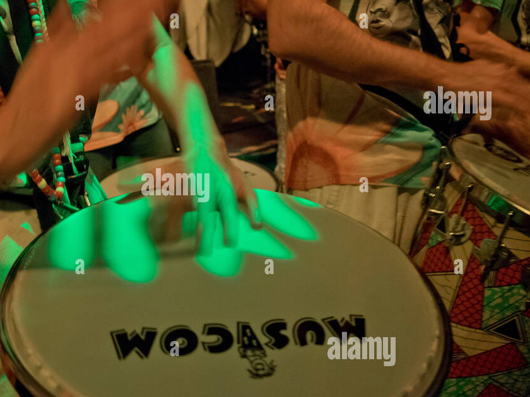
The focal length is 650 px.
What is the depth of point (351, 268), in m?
0.633
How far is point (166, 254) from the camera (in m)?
0.637
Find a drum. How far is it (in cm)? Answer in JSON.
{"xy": [221, 338], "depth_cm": 55.2}
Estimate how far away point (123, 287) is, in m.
0.594
